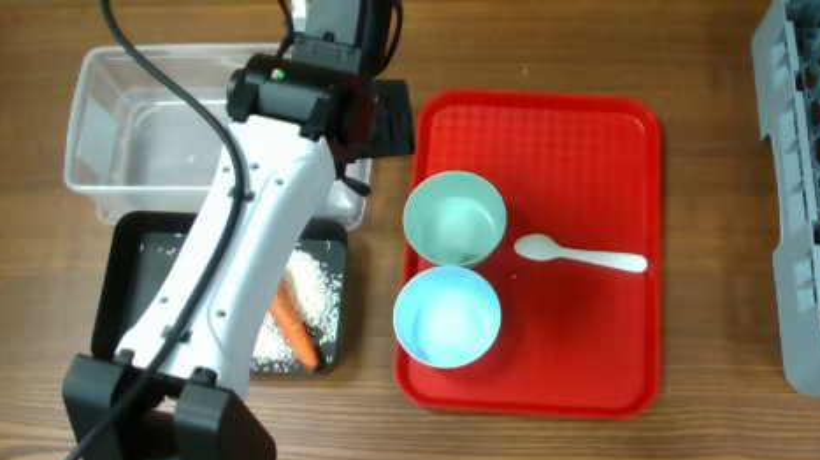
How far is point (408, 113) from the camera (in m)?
0.731
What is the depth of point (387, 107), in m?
0.707
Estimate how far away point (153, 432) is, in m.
0.480
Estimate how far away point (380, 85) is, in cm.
70.2
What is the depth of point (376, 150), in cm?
71.2
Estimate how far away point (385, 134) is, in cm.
71.1
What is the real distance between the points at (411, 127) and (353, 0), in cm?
17.6
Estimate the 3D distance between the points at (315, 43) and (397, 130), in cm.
16.5
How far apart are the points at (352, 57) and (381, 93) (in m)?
0.132
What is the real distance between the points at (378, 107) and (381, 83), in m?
0.021
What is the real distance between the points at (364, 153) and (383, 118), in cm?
3.5
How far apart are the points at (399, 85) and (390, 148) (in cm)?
6.4
